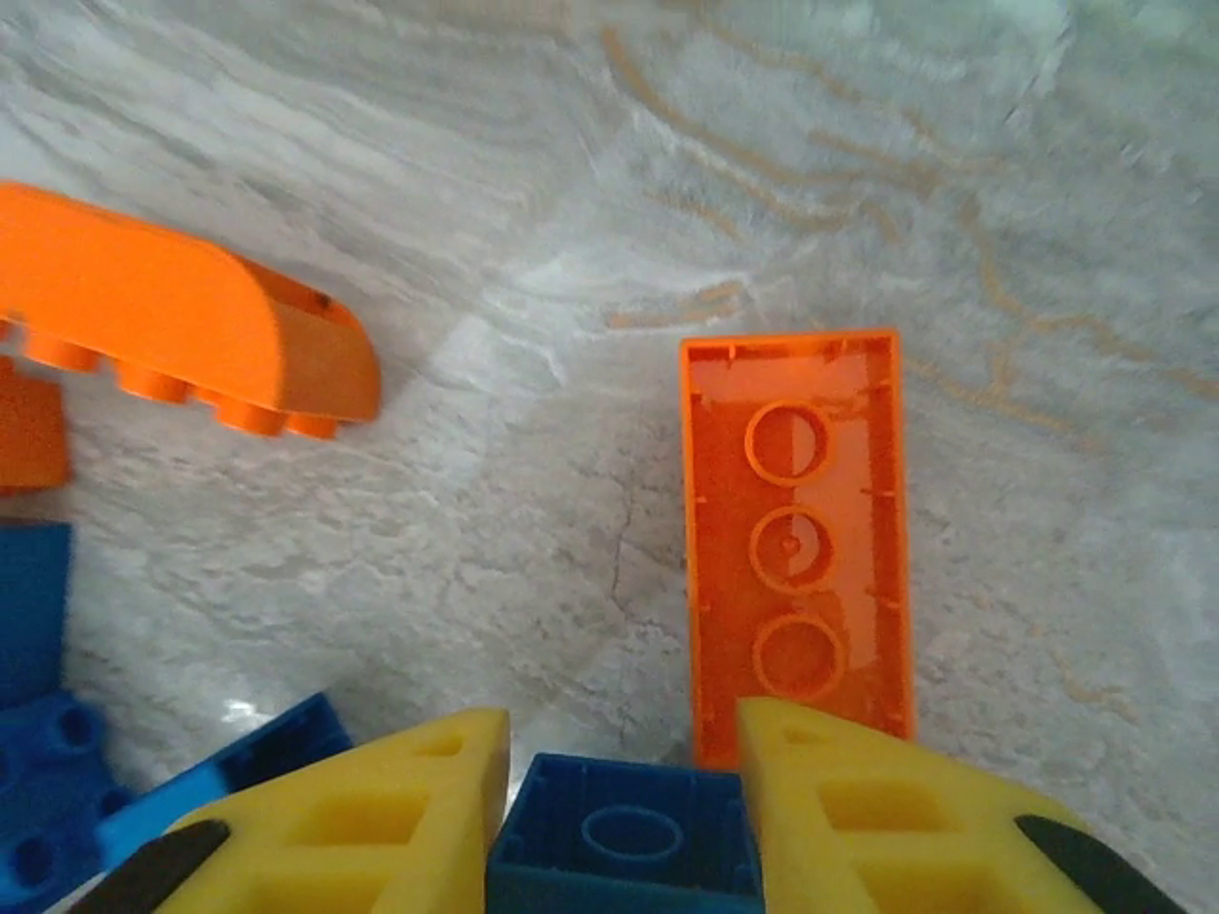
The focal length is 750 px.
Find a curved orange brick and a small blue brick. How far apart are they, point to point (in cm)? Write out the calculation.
Curved orange brick: pixel (179, 315), depth ≈ 10.0 cm
Small blue brick: pixel (623, 838), depth ≈ 9.0 cm
Offset in the image plane ≈ 8.9 cm
Depth offset = 10.0 − 9.0 = 1.0 cm
Straight-line distance = √(offset in the image plane² + depth offset²) = √(8.9² + 1.0²) = 9.0 cm
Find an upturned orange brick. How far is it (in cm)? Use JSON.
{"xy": [795, 536], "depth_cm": 11.4}
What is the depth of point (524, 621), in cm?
12.6
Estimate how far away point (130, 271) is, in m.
0.101
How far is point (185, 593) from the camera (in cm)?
13.3
